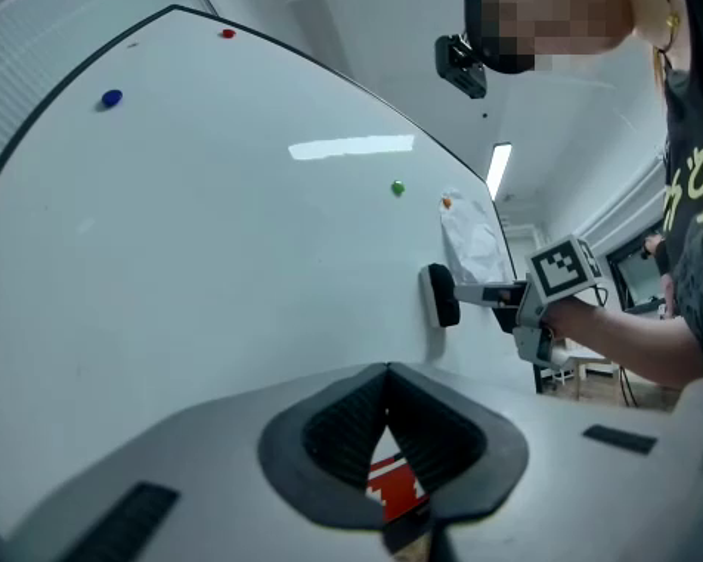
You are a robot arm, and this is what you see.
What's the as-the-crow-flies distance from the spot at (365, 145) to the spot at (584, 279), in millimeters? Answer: approx. 437 millimeters
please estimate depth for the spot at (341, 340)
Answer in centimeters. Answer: approx. 27.9 centimeters
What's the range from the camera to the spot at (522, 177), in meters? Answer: approx. 2.380 meters
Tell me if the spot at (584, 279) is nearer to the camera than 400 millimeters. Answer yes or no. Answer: yes
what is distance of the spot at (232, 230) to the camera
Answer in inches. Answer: approx. 9.4 inches
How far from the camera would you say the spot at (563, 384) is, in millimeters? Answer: approx. 2155 millimeters
